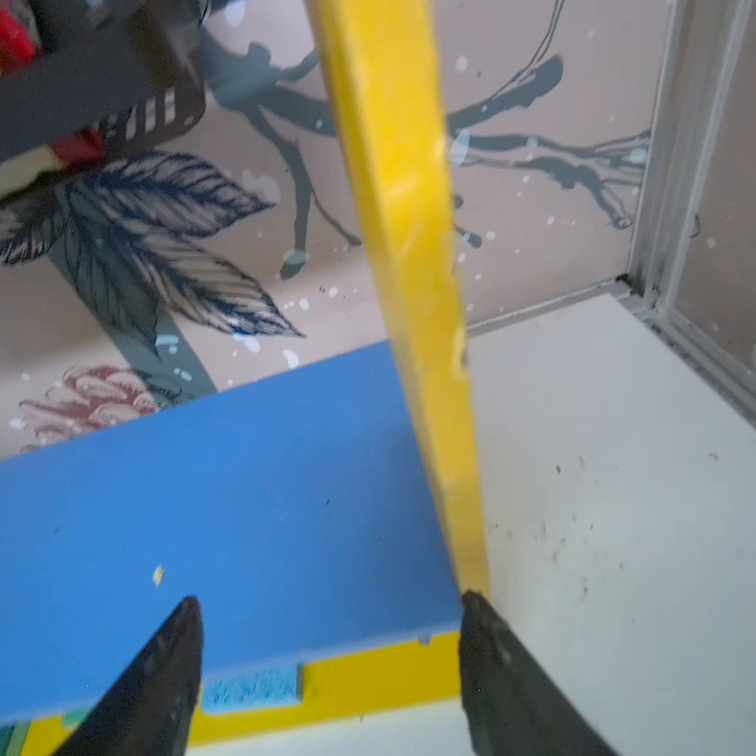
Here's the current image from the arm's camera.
**State the distance between the gripper fingertips and the light blue sponge @ (x=268, y=688). Use centimeters.**
27 centimeters

